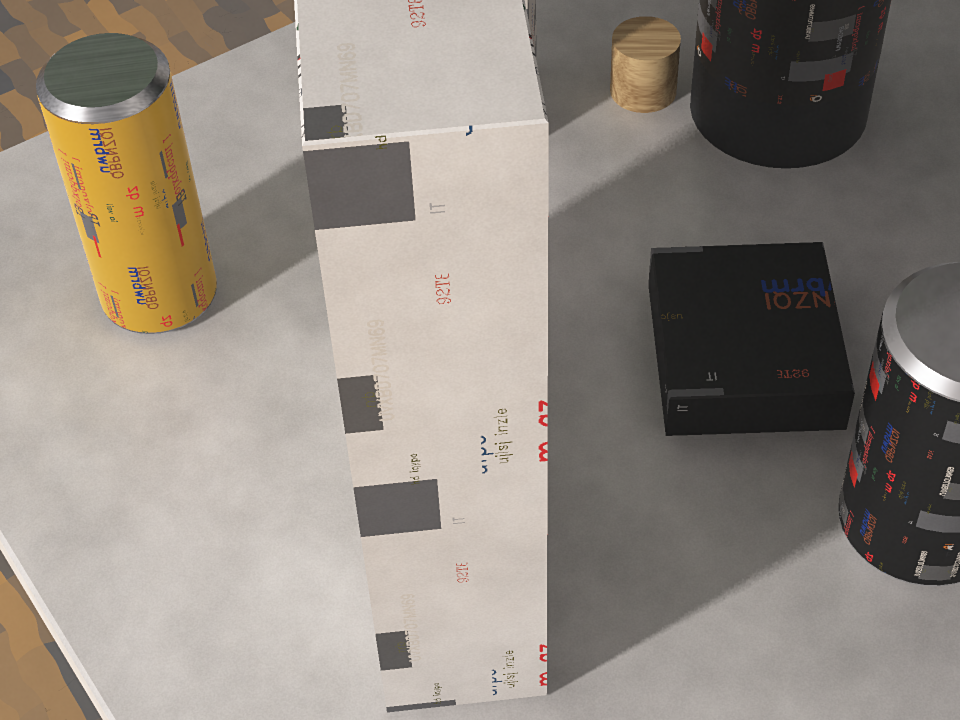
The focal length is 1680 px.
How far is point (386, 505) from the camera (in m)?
0.525
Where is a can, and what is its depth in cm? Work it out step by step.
Pixel: (129, 180)
Endpoints: (69, 198), (191, 168)
Apparent size = √((191 - 69)² + (198 - 168)²) = 126 px
Real size ≈ 5.1 cm
Depth = focal length · real size / apparent size = 1680 · 5.1 / 126 = 68.0 cm
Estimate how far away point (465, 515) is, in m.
0.534
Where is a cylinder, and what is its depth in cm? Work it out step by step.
Pixel: (644, 64)
Endpoints: (642, 112), (647, 16)
Apparent size = √((647 - 642)² + (112 - 16)²) = 96 px
Real size ≈ 4.7 cm
Depth = focal length · real size / apparent size = 1680 · 4.7 / 96 = 82.2 cm
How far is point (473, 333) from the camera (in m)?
0.466
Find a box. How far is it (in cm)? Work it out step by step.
Pixel: (437, 327)
Endpoints: (334, 356), (547, 345)
Apparent size = √((547 - 334)² + (356 - 345)²) = 213 px
Real size ≈ 6.0 cm
Depth = focal length · real size / apparent size = 1680 · 6.0 / 213 = 47.3 cm
